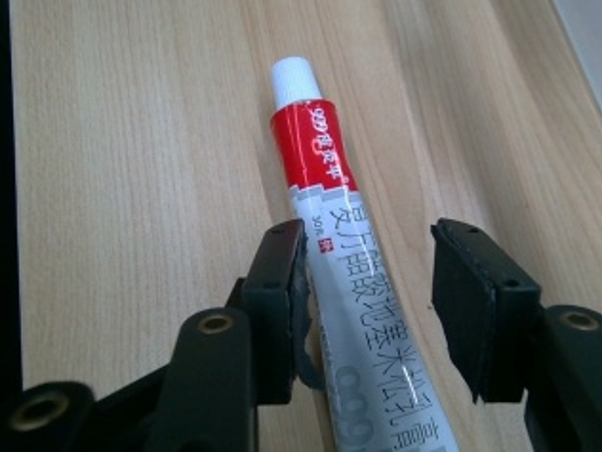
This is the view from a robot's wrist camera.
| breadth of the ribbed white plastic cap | 1.3 cm. |
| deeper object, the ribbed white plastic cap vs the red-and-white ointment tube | The ribbed white plastic cap. |
